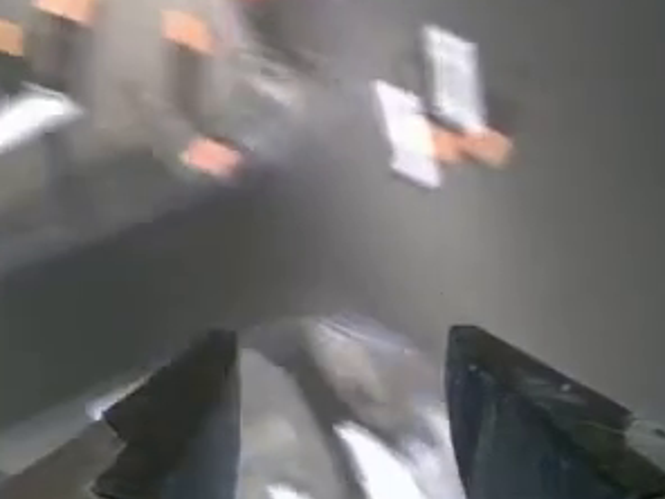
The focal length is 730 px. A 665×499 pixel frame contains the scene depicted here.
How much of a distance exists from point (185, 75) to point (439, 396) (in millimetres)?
194

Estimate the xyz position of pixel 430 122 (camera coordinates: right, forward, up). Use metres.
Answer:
(0.045, 0.347, 0.060)

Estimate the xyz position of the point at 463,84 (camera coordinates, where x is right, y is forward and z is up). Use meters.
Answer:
(0.061, 0.349, 0.078)

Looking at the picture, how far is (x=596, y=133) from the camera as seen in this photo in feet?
1.174

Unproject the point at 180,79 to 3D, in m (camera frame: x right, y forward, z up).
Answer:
(-0.072, 0.339, 0.080)

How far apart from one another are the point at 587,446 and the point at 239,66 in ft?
0.977

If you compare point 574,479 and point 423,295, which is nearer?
point 574,479

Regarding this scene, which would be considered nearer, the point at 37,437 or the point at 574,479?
the point at 574,479

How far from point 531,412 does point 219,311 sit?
27.3 cm

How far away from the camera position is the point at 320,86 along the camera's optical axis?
1.132 feet

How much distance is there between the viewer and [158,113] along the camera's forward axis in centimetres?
33.8

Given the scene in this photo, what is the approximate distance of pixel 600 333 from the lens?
35.9 centimetres

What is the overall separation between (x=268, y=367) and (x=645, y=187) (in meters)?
0.199

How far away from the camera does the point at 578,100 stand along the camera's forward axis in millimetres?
357

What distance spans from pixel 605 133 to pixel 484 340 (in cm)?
28.5

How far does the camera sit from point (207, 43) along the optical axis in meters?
0.340

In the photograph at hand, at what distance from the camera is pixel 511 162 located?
0.354 metres

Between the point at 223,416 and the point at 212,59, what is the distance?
0.921 feet

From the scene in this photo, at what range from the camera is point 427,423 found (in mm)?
352

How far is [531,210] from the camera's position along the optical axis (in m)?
0.355

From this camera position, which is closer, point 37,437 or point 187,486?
point 187,486
